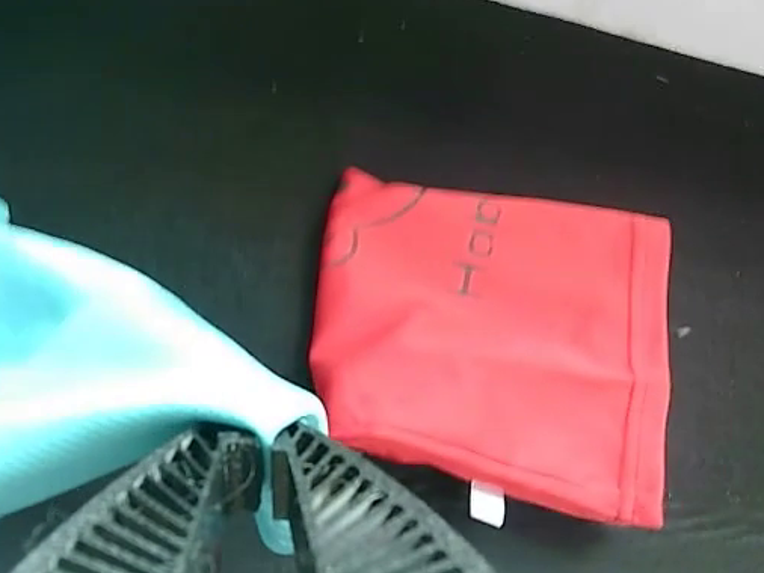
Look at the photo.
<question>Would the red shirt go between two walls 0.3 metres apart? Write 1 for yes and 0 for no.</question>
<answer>1</answer>
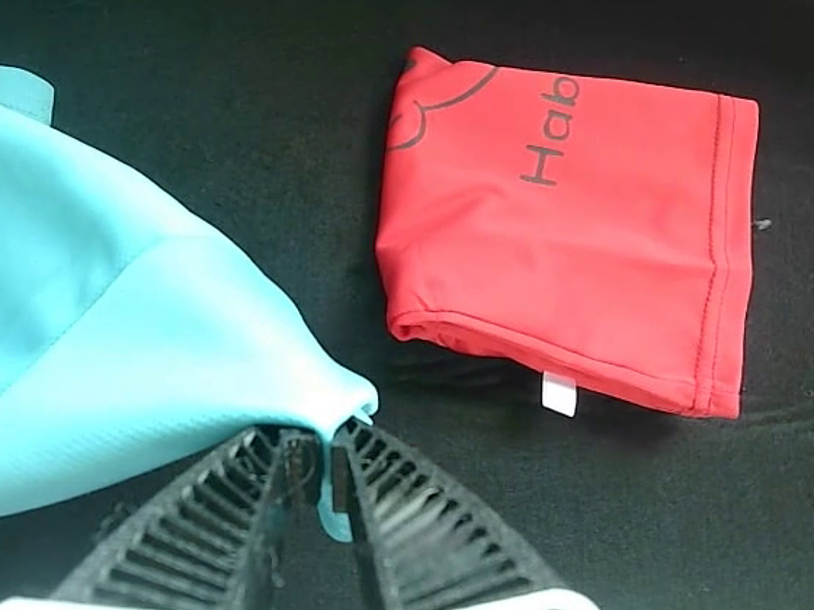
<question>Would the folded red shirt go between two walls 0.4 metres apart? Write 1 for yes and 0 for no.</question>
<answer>1</answer>
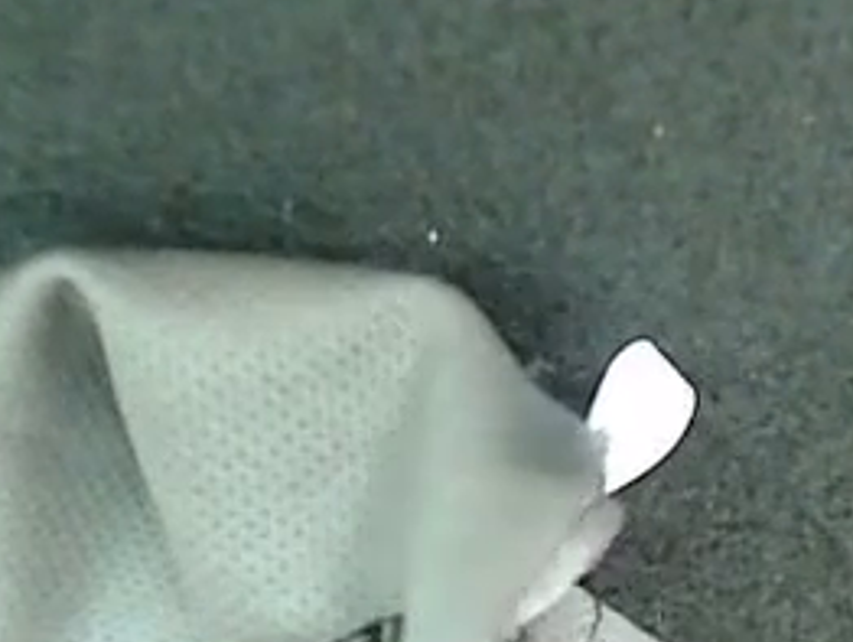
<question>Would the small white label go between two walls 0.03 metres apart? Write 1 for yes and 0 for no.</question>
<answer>1</answer>
